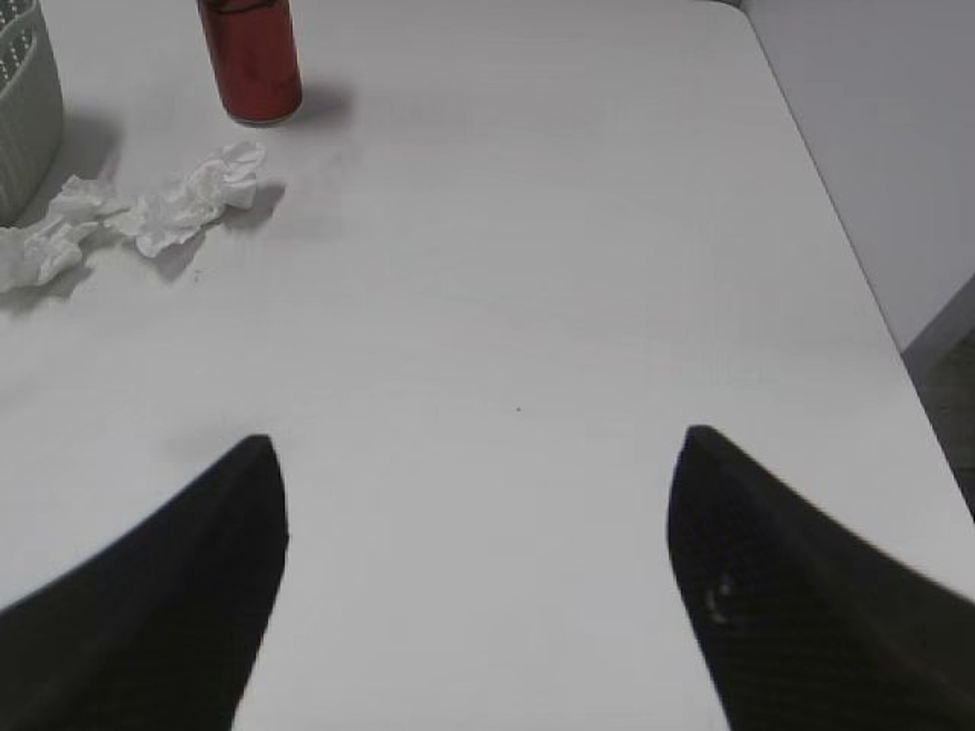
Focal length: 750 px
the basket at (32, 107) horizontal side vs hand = left
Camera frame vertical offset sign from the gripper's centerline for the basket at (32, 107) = up
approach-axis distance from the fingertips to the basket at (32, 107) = 367 millimetres
